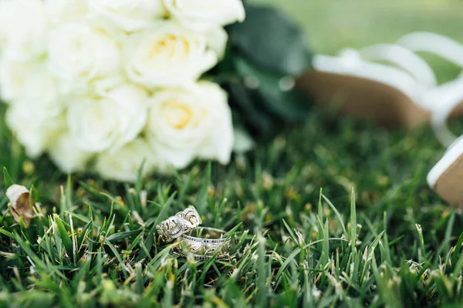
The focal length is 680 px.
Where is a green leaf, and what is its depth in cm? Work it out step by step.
Location: (272, 41)
Edge pixels: (242, 22), (310, 66)
Apparent size = √((310 - 242)² + (66 - 22)²) = 81 px
True size ≈ 5.3 cm
Depth = focal length · true size / apparent size = 680 · 5.3 / 81 = 44.5 cm
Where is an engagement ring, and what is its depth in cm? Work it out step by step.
Location: (178, 225)
Edge pixels: (159, 235), (198, 214)
Apparent size = √((198 - 159)² + (235 - 214)²) = 44 px
True size ≈ 2.2 cm
Depth = focal length · true size / apparent size = 680 · 2.2 / 44 = 34.0 cm
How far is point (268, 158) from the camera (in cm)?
45.0
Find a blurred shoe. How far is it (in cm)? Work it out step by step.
Location: (372, 84)
Edge pixels: (301, 76), (434, 86)
Apparent size = √((434 - 301)² + (86 - 76)²) = 133 px
True size ≈ 9.9 cm
Depth = focal length · true size / apparent size = 680 · 9.9 / 133 = 50.6 cm
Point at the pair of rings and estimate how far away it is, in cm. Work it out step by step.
Location: (194, 236)
Edge pixels: (161, 221), (229, 252)
Apparent size = √((229 - 161)² + (252 - 221)²) = 75 px
True size ≈ 3.6 cm
Depth = focal length · true size / apparent size = 680 · 3.6 / 75 = 32.6 cm
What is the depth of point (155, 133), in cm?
38.9
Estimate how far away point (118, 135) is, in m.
0.380
